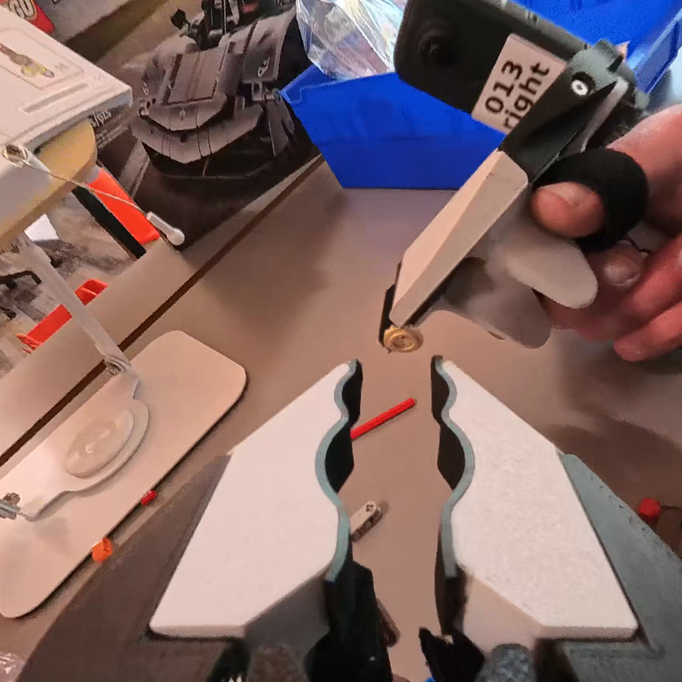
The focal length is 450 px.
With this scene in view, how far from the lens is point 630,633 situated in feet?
0.17

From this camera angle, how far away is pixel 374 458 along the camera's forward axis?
0.838ft

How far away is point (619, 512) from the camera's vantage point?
70mm

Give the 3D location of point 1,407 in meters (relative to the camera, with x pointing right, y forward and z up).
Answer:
(-0.359, 0.537, -0.081)

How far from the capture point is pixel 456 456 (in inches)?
3.70

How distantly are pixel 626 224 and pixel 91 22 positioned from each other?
53.5 cm

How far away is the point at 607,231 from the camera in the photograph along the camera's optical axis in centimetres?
15.3

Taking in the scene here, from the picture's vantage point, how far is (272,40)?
1.862 ft

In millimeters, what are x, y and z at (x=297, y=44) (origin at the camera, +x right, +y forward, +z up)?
(-37, 580, 322)

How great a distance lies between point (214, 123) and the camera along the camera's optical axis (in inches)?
22.75

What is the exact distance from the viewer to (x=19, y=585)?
314 millimetres

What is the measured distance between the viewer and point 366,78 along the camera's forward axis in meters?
0.39

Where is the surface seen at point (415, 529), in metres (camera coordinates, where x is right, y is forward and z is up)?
(0.040, 0.213, -0.096)

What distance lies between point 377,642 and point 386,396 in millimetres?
145
